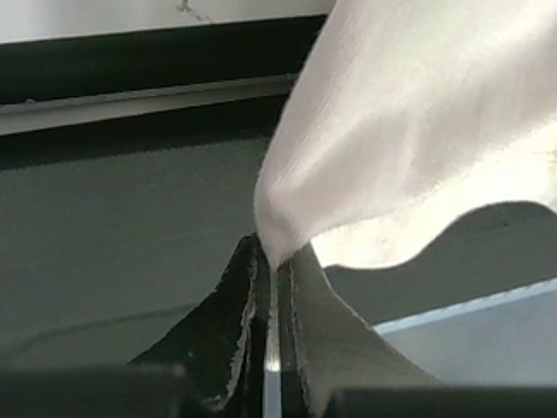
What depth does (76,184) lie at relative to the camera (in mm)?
161

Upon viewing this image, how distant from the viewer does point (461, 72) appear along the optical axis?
129 millimetres

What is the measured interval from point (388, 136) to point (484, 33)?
2.6cm

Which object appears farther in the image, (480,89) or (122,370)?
(480,89)

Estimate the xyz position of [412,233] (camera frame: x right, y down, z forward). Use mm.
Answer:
(34, 6, 170)

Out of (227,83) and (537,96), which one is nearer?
(537,96)

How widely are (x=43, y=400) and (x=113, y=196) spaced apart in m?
0.138

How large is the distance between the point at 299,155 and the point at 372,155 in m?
0.016

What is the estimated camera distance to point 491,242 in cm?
25.5

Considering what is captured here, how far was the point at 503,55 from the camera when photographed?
13.0 centimetres

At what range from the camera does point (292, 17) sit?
148mm

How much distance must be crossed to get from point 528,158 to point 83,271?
4.88 inches

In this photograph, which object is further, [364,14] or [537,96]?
[537,96]

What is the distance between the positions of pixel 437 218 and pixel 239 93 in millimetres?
60

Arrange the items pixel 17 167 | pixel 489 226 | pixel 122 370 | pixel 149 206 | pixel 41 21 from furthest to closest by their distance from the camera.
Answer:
pixel 489 226
pixel 149 206
pixel 17 167
pixel 41 21
pixel 122 370

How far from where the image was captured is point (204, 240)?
19.3cm

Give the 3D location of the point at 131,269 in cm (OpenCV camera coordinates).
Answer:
(-4.2, 1.7, 19.2)

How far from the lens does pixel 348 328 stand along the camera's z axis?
3.72 inches

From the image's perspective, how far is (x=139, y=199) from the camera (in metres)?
0.172

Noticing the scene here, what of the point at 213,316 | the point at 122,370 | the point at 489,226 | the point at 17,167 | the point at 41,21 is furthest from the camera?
the point at 489,226

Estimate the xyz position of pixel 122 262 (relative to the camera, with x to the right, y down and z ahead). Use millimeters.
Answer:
(-43, 15, 188)

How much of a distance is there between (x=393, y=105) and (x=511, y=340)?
0.258 m

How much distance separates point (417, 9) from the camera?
11.5 cm
